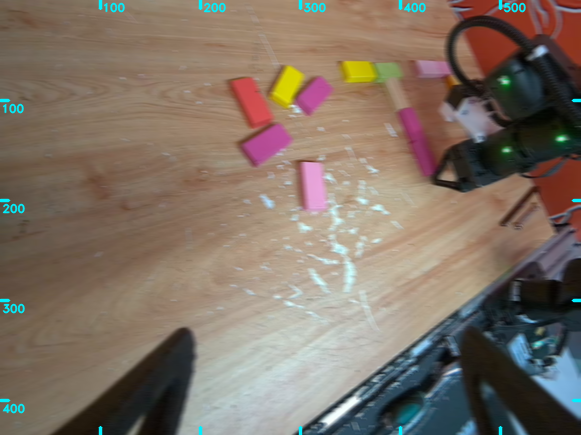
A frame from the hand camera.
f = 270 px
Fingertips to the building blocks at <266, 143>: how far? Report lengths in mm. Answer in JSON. {"result_mm": 270}
